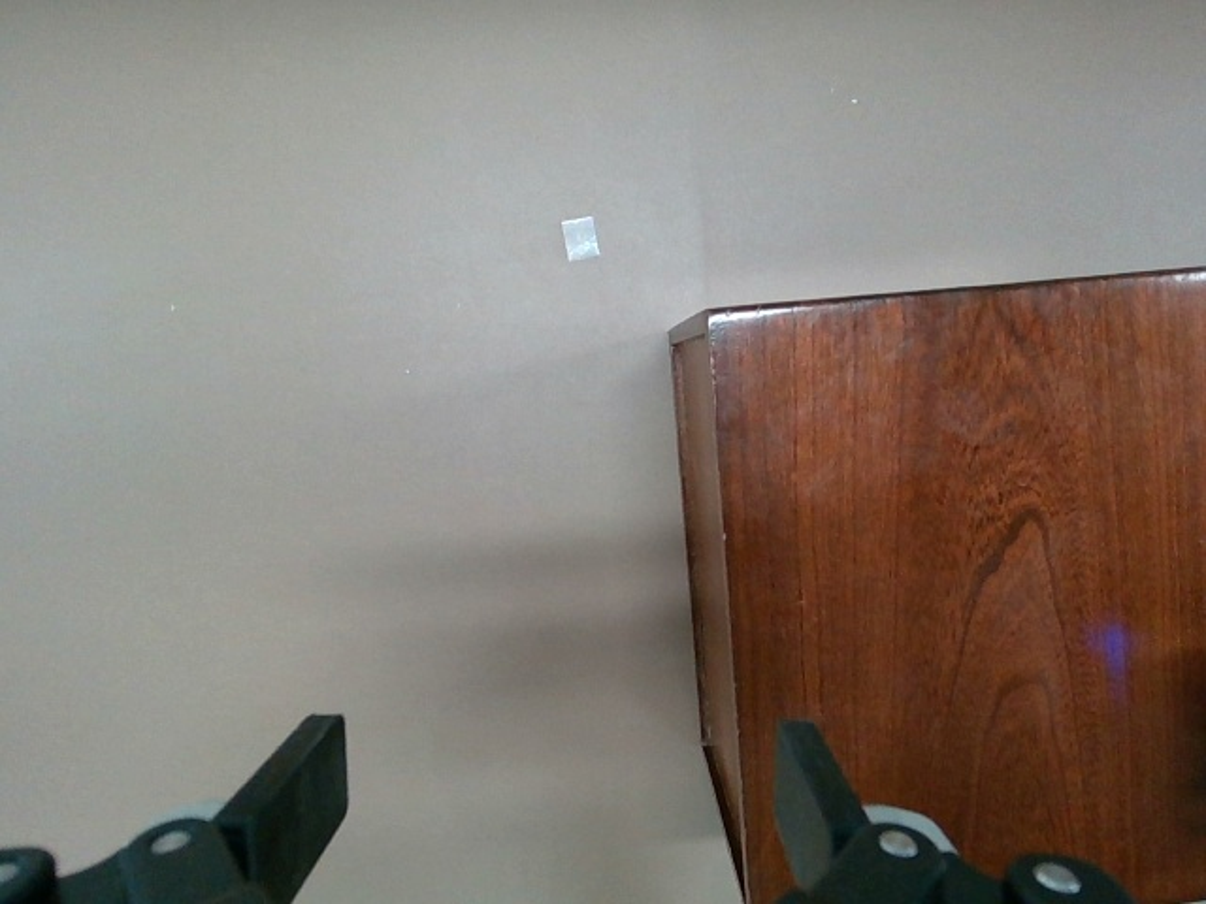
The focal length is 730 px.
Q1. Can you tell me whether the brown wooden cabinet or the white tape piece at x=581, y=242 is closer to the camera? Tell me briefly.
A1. The nearer one is the brown wooden cabinet.

